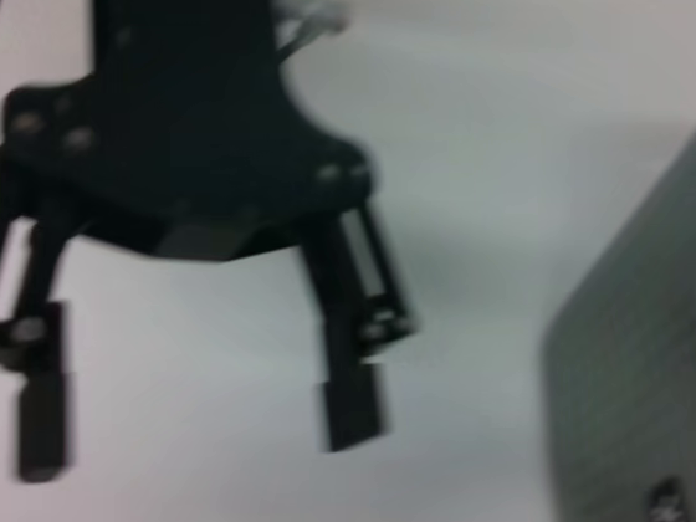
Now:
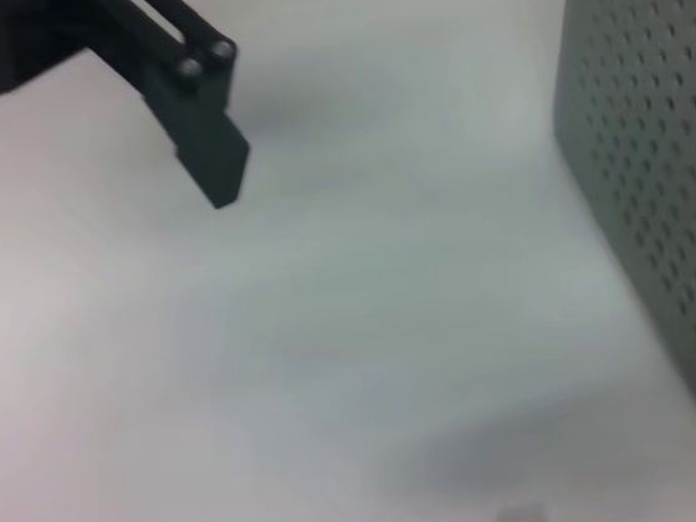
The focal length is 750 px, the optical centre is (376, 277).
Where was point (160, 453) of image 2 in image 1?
[134, 481]
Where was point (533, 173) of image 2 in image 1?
[513, 368]
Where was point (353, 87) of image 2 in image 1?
[398, 232]
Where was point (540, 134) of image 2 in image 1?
[528, 338]
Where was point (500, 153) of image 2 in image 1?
[493, 340]
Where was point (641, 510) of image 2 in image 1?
out of view
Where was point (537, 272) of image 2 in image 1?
[487, 453]
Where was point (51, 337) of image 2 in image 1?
[76, 342]
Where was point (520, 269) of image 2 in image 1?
[475, 444]
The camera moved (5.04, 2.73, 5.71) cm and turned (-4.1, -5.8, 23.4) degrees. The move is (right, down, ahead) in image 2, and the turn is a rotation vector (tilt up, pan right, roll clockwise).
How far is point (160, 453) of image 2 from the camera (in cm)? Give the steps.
Same point in image 1: (134, 481)
Lens distortion: small
Corrected for the turn = (134, 481) rotated by (4.1, 5.8, -23.4) degrees = (303, 483)
Disparity in x = 303 − 160 = 143 px
Pixels from centre = 303 − 376 = -73 px
Depth = (focal length × move right − pixels from centre × move ahead) ÷ disparity = (750 × 5.04 − (-73) × 5.71) ÷ 143 = (3780 − (-416.83)) ÷ 143 = 4196.83 ÷ 143 = 29.3 cm
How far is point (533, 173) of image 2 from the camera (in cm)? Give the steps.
Same point in image 1: (513, 368)
Lens distortion: small
Corrected for the turn = (513, 368) rotated by (4.1, 5.8, -23.4) degrees = (605, 238)
Disparity in x = 605 − 533 = 72 px
Pixels from centre = 605 − 376 = 229 px
Depth = (focal length × move right − pixels from centre × move ahead) ÷ disparity = (750 × 5.04 − 229 × 5.71) ÷ 72 = (3780 − 1307.59) ÷ 72 = 2472.41 ÷ 72 = 34.3 cm
